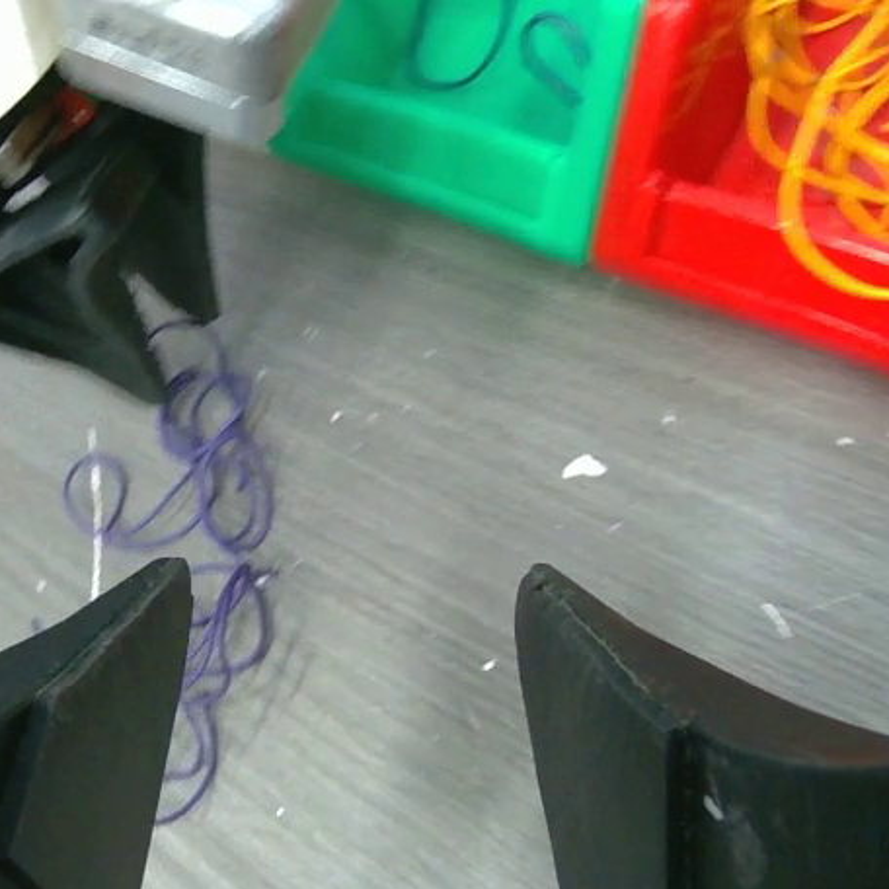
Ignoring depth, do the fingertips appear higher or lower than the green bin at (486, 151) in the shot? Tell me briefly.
The fingertips are lower in the shot.
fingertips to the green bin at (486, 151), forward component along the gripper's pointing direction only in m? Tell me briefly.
0.138m along the approach axis.
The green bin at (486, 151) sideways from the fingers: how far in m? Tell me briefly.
0.038m right, approximately.
